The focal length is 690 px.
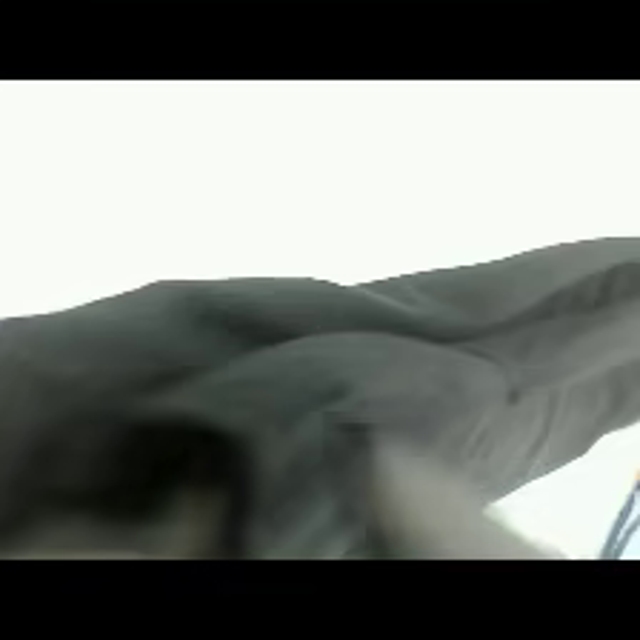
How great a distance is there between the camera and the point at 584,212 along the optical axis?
0.35m

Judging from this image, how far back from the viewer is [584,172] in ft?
1.10

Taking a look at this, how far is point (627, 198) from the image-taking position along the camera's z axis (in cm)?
38.2

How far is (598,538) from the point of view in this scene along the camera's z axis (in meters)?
0.69

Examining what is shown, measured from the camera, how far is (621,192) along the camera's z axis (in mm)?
375

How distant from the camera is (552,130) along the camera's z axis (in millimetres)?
301

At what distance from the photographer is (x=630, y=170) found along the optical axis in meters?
0.37

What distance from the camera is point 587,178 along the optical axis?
1.120ft

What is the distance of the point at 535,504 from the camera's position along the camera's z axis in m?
0.51
